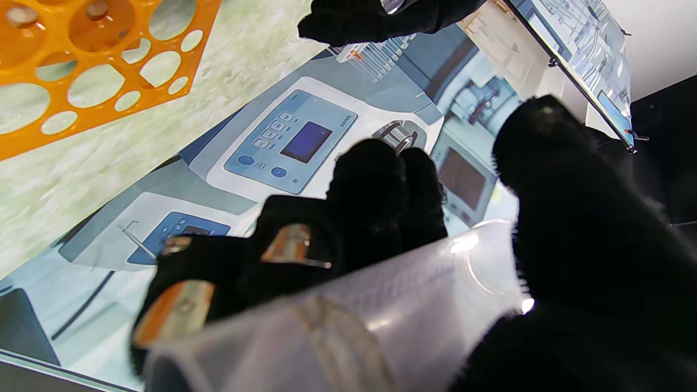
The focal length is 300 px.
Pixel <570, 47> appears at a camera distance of 1.60m.
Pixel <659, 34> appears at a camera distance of 2.73m.
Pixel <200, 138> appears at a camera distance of 0.60m.
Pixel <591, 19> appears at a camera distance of 2.09m.
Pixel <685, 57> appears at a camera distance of 2.83m.
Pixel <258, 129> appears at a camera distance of 0.67m.
